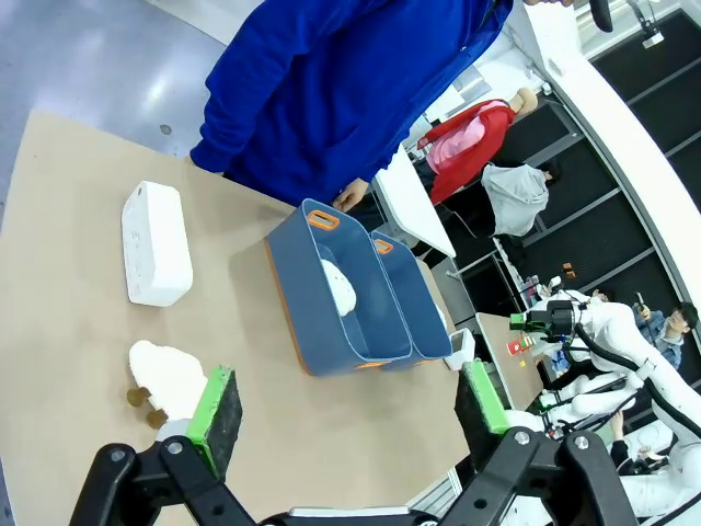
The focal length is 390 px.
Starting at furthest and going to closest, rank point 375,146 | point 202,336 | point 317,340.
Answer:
point 375,146 → point 317,340 → point 202,336

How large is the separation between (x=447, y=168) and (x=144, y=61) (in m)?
2.223

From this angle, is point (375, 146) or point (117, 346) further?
point (375, 146)

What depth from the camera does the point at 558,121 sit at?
424.4cm

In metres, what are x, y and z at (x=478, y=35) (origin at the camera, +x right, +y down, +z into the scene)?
(0.236, -0.488, 0.650)

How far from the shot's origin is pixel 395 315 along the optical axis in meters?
0.718

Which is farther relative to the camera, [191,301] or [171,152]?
[171,152]

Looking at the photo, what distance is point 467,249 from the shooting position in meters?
4.472

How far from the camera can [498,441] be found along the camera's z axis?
4.00 inches

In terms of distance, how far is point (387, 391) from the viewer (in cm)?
72.9

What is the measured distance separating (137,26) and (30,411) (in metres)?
3.069

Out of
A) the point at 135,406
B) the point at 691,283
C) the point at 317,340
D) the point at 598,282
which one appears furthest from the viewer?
the point at 598,282

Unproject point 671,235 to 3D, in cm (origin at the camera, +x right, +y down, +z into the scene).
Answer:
(329.8, -50.9, 322.2)

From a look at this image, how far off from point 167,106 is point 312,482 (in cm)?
239.1

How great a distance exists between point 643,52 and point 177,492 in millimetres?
5666

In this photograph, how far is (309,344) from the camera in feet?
1.888

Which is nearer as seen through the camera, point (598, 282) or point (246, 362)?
point (246, 362)

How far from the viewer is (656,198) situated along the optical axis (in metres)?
3.360

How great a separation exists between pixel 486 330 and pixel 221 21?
3.463 metres

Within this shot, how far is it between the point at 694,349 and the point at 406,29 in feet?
13.650

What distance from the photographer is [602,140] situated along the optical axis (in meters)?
3.783

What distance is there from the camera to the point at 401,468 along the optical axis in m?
0.638

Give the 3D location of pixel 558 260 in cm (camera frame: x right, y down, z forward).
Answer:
(227.5, -26.4, 411.4)
